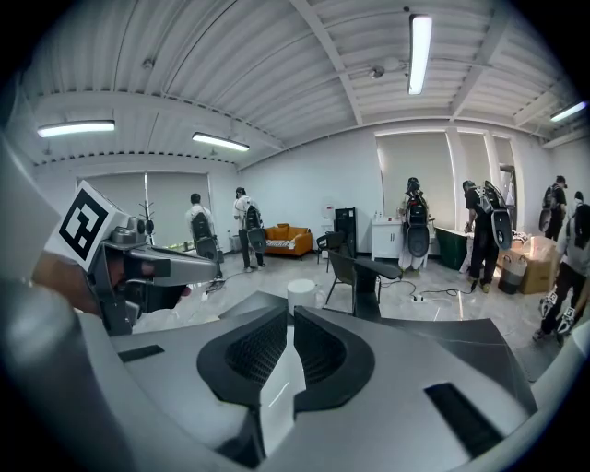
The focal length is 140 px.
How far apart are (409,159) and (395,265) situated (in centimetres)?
205.2

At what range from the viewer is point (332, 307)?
1.42 metres

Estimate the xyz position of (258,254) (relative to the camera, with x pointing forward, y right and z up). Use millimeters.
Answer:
(2662, -661, -366)

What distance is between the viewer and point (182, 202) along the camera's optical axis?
9.990 feet

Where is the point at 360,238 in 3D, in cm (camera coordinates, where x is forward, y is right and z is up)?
(277.7, 145.2, -4.5)

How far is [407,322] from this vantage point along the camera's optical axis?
281mm

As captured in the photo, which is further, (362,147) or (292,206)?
(292,206)

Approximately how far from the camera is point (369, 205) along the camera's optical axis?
101.67 inches

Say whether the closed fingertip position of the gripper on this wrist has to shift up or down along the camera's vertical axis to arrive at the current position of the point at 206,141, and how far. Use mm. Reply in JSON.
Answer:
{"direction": "up", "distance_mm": 1703}

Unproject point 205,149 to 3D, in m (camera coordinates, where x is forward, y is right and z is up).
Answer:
(2.797, -2.164, 2.147)

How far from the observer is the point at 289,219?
358.4 centimetres

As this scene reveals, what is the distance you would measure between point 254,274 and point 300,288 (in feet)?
7.56

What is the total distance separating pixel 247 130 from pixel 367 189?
103.57 inches

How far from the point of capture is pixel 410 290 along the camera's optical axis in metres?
1.38

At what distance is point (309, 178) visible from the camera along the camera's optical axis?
310.9 cm

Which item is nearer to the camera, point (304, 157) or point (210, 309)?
point (210, 309)

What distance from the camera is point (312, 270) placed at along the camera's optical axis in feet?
7.98

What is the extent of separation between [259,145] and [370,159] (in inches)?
103.27

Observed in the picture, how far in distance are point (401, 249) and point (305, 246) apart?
6.301 ft

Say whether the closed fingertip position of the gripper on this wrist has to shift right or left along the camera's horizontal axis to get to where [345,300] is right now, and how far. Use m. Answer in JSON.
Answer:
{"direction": "right", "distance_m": 0.630}

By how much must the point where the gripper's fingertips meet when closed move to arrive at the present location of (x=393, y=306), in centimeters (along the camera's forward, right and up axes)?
(112.0, 110.2, -71.2)

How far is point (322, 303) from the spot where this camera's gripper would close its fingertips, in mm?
1629

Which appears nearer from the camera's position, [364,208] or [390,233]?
[390,233]

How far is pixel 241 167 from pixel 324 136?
2.65 meters

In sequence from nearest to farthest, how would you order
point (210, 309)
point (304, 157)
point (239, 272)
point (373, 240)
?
1. point (210, 309)
2. point (373, 240)
3. point (239, 272)
4. point (304, 157)

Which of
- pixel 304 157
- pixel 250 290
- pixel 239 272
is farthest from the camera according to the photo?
pixel 304 157

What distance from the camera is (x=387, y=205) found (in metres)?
2.44
